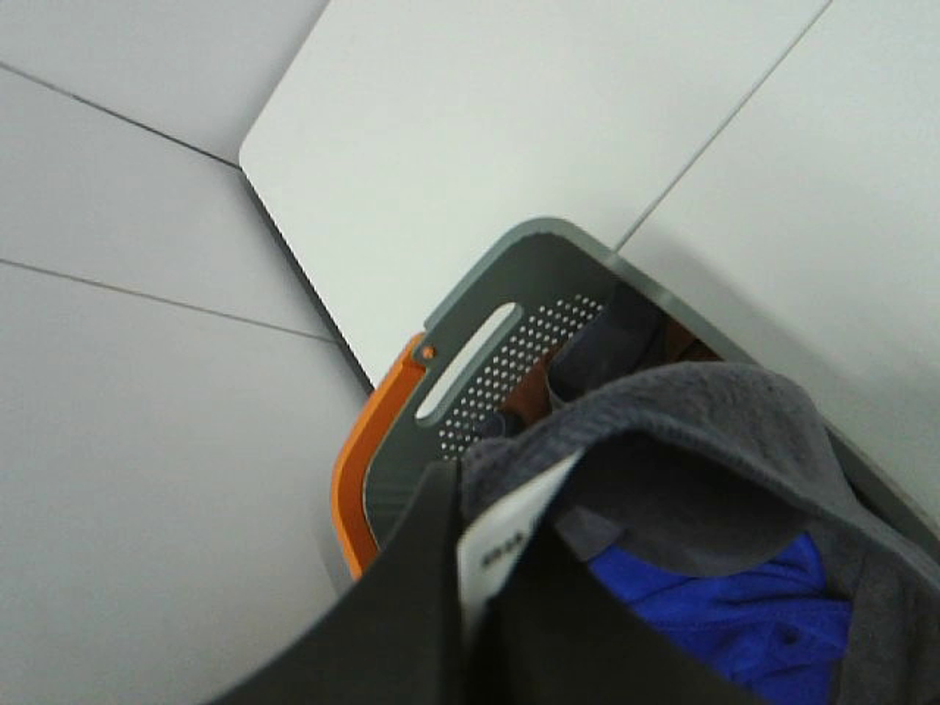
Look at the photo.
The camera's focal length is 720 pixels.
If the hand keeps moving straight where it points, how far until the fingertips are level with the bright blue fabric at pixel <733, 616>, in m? 0.235 m.
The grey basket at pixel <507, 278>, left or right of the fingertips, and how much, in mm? Right by 31 mm.
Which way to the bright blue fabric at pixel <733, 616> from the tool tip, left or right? Right.
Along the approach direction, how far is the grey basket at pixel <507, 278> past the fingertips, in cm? 34.4 cm.
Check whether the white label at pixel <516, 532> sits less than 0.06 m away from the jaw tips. Yes.
